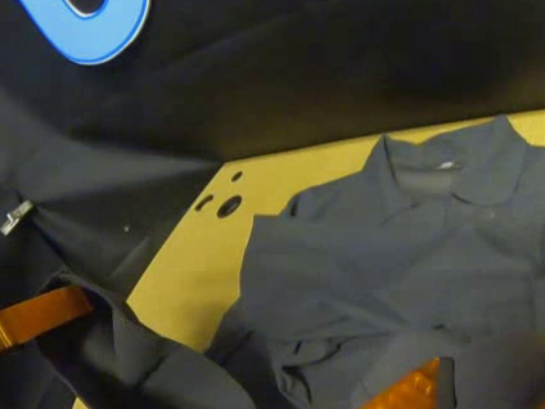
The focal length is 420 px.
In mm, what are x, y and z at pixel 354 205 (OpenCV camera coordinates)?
(102, 1, 512)

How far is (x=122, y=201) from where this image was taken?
0.95 metres

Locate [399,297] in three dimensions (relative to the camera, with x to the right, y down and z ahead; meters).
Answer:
(0.109, 0.097, 0.352)

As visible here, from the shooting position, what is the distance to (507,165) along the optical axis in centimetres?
39.3

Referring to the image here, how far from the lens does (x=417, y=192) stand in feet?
1.51

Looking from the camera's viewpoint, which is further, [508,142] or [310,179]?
[310,179]

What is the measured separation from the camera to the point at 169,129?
29.56 inches

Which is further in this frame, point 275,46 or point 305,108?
point 305,108

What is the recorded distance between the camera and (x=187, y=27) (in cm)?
48.7

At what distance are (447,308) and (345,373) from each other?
0.11m

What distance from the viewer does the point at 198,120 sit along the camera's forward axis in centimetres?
69.6

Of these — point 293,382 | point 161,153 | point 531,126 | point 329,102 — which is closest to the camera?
point 293,382

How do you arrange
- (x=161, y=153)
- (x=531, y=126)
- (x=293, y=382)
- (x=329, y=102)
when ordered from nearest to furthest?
(x=293, y=382) < (x=531, y=126) < (x=329, y=102) < (x=161, y=153)

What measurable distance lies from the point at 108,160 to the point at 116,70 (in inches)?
12.08

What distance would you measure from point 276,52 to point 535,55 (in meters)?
0.30

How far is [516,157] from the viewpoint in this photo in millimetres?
393

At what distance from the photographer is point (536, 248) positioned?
0.29 meters

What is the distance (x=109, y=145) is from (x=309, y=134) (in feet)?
1.58

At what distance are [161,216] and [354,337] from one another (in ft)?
2.36

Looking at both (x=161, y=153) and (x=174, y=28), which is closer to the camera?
(x=174, y=28)

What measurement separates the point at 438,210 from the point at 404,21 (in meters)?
0.23

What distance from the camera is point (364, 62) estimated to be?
45.3cm

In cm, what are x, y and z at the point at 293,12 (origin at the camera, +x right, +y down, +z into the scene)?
(0.5, -23.2, 41.1)
